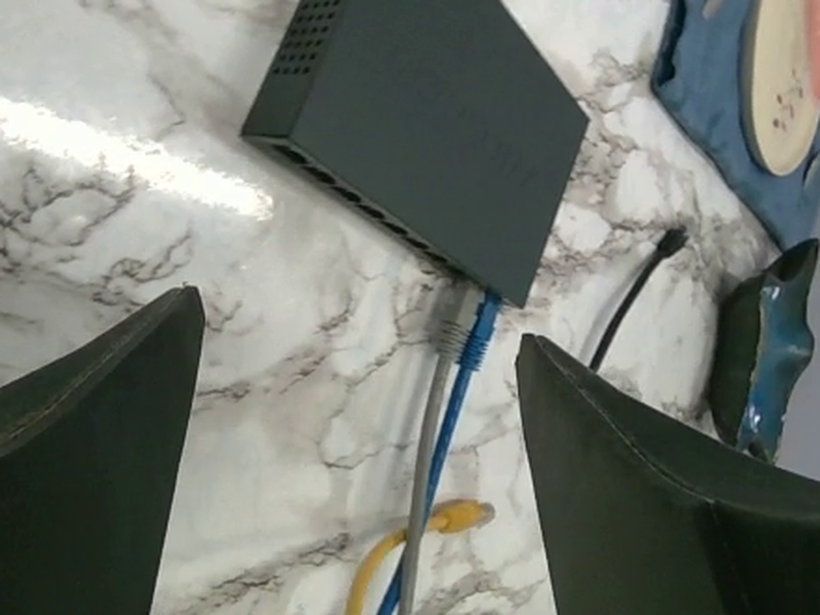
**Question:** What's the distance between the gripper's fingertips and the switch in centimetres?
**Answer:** about 13.9 cm

